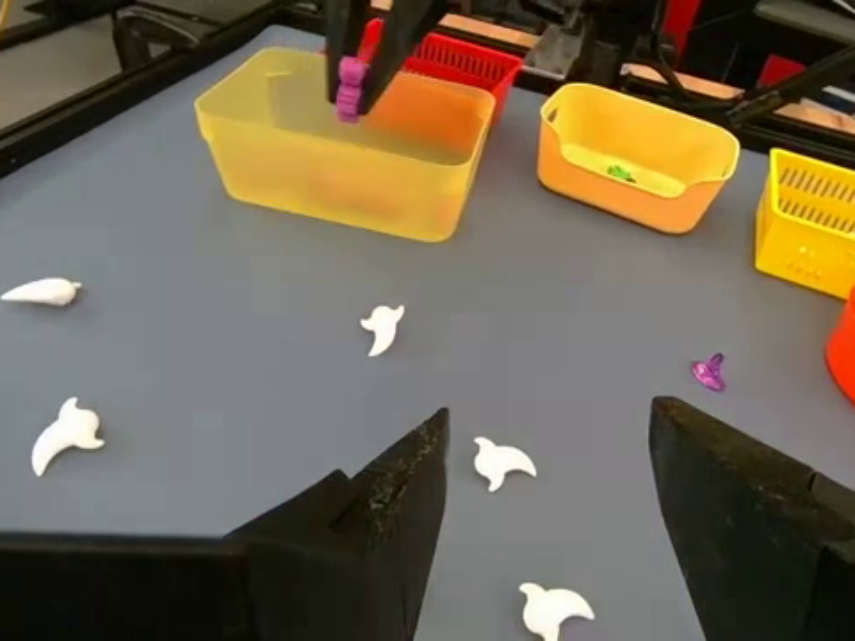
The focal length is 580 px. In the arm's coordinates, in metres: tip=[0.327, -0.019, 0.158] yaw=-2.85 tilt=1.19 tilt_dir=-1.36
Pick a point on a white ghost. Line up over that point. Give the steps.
White ghost: at (501, 460)
Spot straight below the gripper: below the picture
Gap right in the picture ≈ 0.026 m
Gap up in the picture ≈ 0.097 m
Picture right, in the arm's axes = (cos(yaw), sin(yaw)) = (cos(-2.85), sin(-2.85)) = (-0.958, -0.287)
Picture up, in the arm's axes = (-sin(yaw), cos(yaw)) = (0.287, -0.958)
Move = gap right × picture right + gap up × picture up = 0.026 × (-0.958, -0.287) + 0.097 × (0.287, -0.958) = (0.003, -0.100) m
New position = tip + move = (0.327, -0.019) + (0.003, -0.100) = (0.330, -0.119) m
Distance to move = √(0.003² + (-0.100)²) = 0.100 m
Lined up already (within 0.02 m)? 0.100 ≥ 0.02, so no
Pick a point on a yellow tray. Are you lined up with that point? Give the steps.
Yellow tray: at (374, 175)
Spot straight below the gripper: below the picture
Gap right in the picture ≈ -0.063 m
Gap up in the picture ≈ 0.271 m
Picture right, in the arm's axes = (cos(yaw), sin(yaw)) = (cos(-2.85), sin(-2.85)) = (-0.958, -0.287)
Picture up, in the arm's axes = (-sin(yaw), cos(yaw)) = (0.287, -0.958)
Move = gap right × picture right + gap up × picture up = -0.063 × (-0.958, -0.287) + 0.271 × (0.287, -0.958) = (0.138, -0.242) m
New position = tip + move = (0.327, -0.019) + (0.138, -0.242) = (0.465, -0.261) m
Distance to move = √(0.138² + (-0.242)²) = 0.279 m
Lined up (within 0.02 m)? 0.279 ≥ 0.02, so no
